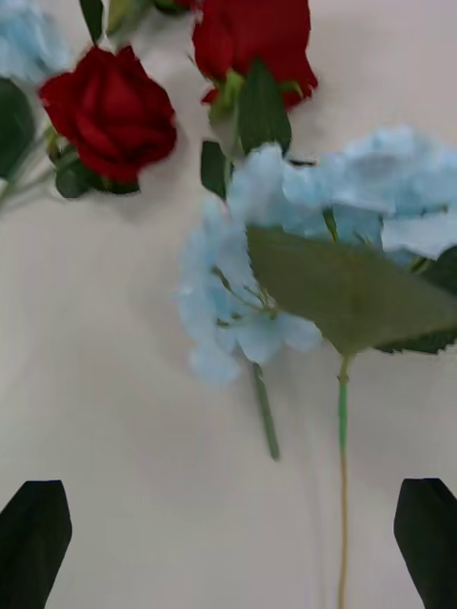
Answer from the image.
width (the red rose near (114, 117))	0.073 meters
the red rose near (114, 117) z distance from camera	0.257 meters
